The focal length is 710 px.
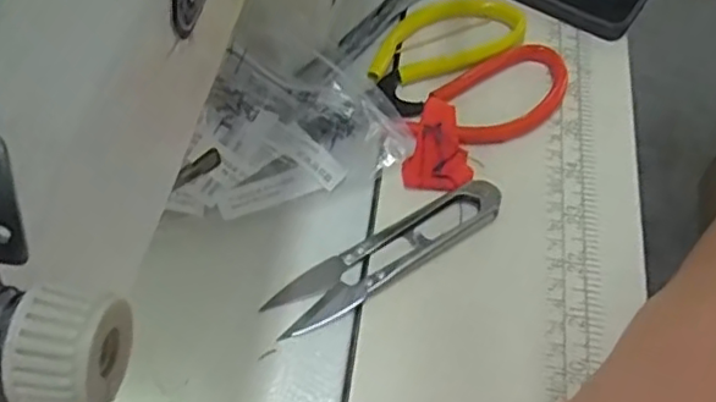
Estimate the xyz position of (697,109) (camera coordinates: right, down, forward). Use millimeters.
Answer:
(508, -138, 1107)

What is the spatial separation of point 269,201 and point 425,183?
0.244 ft

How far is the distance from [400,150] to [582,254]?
95 millimetres

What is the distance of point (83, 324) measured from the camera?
73 mm

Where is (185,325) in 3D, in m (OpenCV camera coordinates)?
(-0.073, 0.053, 0.295)

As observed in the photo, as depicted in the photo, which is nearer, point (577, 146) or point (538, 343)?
point (538, 343)

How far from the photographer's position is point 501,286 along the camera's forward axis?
0.314m

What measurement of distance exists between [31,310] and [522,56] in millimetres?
341

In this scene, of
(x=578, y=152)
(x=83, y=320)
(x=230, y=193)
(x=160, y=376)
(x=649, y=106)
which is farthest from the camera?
(x=649, y=106)

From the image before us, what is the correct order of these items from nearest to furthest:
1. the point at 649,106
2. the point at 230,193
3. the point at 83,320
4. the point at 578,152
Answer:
the point at 83,320
the point at 230,193
the point at 578,152
the point at 649,106

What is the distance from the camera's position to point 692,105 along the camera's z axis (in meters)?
1.108

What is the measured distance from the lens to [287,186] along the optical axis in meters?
0.335

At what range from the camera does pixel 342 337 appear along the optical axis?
0.301m

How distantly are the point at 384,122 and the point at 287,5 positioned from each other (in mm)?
71

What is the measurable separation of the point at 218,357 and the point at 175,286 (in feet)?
0.118

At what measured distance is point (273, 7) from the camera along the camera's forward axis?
328mm

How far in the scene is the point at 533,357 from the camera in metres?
0.298

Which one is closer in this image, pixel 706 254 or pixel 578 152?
pixel 706 254

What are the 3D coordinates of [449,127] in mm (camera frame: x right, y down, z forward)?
(43, -35, 345)

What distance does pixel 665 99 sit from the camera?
1.099 metres

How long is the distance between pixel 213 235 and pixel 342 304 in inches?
2.62

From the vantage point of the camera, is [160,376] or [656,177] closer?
[160,376]

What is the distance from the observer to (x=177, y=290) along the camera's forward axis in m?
0.300
